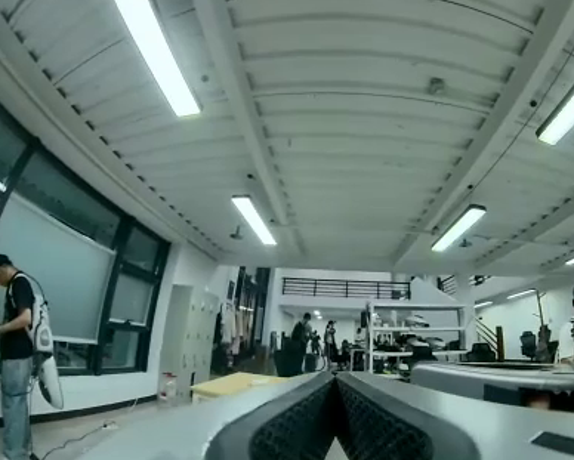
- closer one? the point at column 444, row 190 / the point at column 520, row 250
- The point at column 444, row 190.
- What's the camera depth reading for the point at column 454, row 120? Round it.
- The point at column 454, row 120 sits about 1.4 m away.
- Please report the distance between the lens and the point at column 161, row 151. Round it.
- About 2.3 m from the camera.
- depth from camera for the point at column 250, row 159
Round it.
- Somewhere near 2.3 m.
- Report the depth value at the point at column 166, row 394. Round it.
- 2.5 m, roughly.
